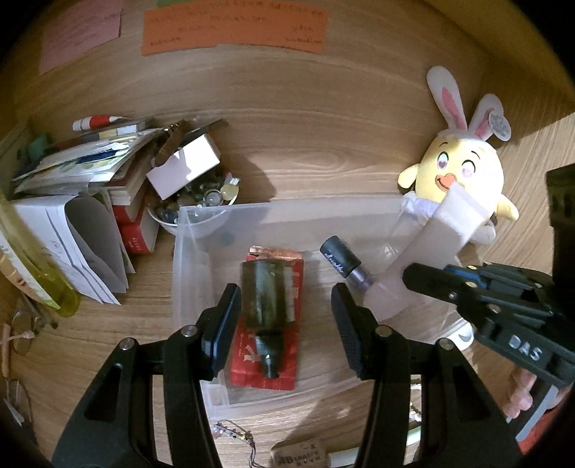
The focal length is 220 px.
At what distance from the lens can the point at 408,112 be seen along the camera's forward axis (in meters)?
0.267

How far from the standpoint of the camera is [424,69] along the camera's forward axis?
0.699ft

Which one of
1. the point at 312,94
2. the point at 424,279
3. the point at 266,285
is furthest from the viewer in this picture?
the point at 312,94

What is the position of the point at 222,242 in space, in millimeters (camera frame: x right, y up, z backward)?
(-65, -10, -217)

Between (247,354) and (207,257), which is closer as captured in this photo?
(247,354)

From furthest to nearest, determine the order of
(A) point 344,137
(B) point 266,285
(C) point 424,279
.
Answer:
(A) point 344,137, (B) point 266,285, (C) point 424,279

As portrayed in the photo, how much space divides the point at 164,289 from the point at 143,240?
58 millimetres

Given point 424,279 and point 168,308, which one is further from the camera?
point 168,308

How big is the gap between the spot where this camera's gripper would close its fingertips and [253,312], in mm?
39

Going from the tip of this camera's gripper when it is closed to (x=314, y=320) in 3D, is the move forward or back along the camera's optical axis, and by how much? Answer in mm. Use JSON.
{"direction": "forward", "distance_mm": 72}

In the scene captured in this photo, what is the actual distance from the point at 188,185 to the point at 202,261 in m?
0.083

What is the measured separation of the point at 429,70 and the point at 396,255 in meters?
0.287

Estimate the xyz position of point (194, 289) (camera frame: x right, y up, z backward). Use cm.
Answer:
(-7.6, -4.6, -16.5)

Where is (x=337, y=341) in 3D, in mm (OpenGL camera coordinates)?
(48, -104, -190)

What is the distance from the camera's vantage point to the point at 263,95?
0.735 feet

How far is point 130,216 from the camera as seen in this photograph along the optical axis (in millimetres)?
176

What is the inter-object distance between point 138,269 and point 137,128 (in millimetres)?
156

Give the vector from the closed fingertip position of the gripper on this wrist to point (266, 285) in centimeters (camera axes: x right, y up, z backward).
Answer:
(-1.5, -0.3, -2.4)

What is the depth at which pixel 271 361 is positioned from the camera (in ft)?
0.484

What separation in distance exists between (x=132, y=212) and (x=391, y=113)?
35.6cm

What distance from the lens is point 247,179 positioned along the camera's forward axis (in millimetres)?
301

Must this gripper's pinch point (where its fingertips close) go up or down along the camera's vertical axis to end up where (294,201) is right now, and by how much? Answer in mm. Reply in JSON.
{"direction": "up", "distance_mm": 64}

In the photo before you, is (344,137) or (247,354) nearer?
(247,354)

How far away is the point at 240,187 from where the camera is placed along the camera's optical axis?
0.306 m

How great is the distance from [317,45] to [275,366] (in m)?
0.326

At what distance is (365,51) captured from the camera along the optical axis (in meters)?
0.196

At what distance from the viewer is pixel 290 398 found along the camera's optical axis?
3.64 inches
